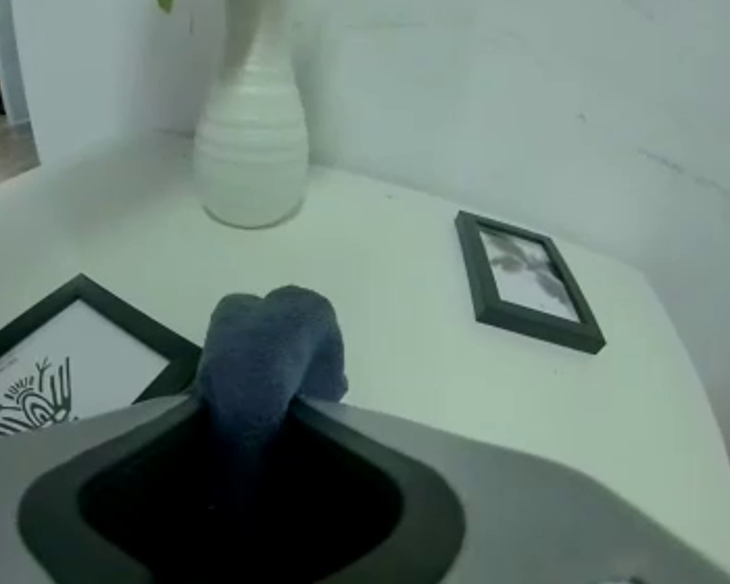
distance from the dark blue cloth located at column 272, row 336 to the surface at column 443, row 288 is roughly 183 millimeters
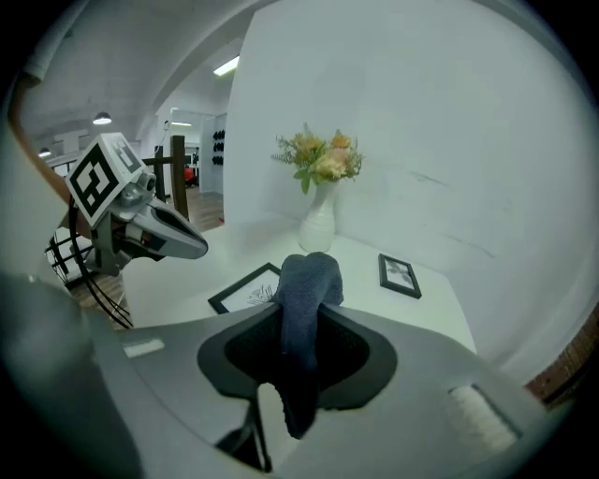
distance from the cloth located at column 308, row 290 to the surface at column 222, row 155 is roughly 4380 millimeters
